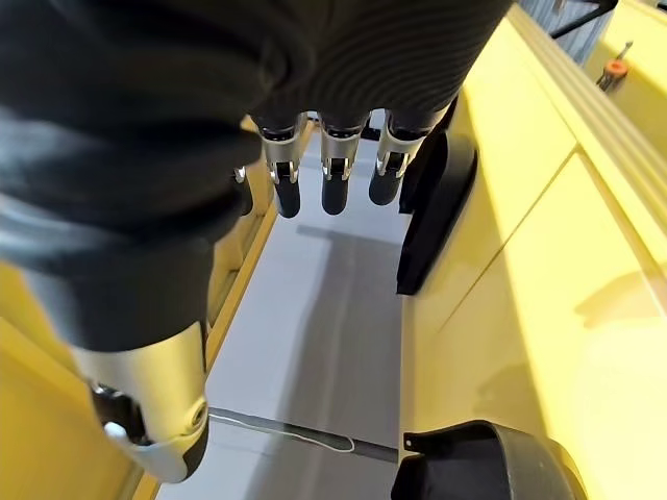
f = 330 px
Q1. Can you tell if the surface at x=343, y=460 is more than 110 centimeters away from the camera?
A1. Nope

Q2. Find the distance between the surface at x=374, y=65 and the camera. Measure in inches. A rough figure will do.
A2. 3 inches

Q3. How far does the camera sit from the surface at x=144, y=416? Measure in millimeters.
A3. 72 millimeters

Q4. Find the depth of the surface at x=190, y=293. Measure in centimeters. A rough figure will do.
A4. 6 centimeters

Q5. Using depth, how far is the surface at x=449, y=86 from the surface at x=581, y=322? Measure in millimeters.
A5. 173 millimeters

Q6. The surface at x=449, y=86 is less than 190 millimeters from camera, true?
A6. Yep

